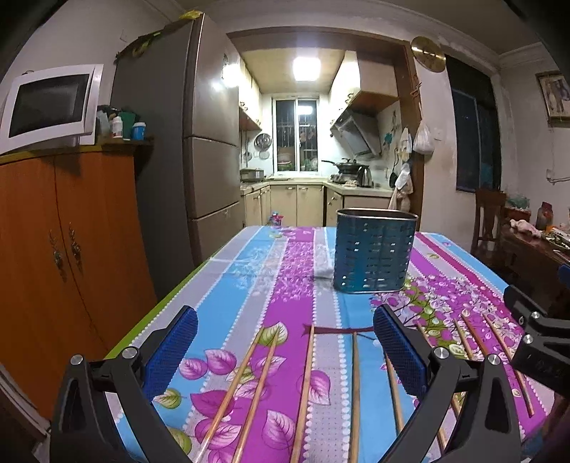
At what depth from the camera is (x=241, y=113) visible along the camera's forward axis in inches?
85.65

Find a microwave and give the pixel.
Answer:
[50, 107]

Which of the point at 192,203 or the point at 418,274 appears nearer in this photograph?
the point at 418,274

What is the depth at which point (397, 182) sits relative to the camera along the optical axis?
1.514 meters

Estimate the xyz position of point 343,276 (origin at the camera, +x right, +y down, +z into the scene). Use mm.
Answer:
(107, 61, 384)

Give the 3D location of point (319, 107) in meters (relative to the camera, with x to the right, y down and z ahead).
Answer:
(0.584, -2.297, 3.172)

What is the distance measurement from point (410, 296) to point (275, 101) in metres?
3.794

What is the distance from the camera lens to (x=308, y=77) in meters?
2.419

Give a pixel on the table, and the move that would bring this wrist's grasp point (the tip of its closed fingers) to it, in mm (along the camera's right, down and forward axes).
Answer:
[249, 271], offset (-76, 28, 349)

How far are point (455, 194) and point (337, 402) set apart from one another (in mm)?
1881

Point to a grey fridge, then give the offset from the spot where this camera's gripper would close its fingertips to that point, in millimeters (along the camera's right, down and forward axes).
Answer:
(185, 150), offset (-409, -420, 657)

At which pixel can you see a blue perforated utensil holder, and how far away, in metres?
(374,251), 0.352 metres

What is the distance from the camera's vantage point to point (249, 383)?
209 millimetres

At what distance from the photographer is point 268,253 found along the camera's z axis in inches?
22.86

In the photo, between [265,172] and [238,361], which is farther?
[265,172]

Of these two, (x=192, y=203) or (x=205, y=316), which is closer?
(x=205, y=316)

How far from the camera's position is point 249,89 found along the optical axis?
7.617ft

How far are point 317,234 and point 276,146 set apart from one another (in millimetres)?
3170

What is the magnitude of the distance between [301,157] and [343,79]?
1689mm

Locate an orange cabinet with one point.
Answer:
[53,256]

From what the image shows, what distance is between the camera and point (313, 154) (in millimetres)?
3477

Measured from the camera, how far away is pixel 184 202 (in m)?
0.859
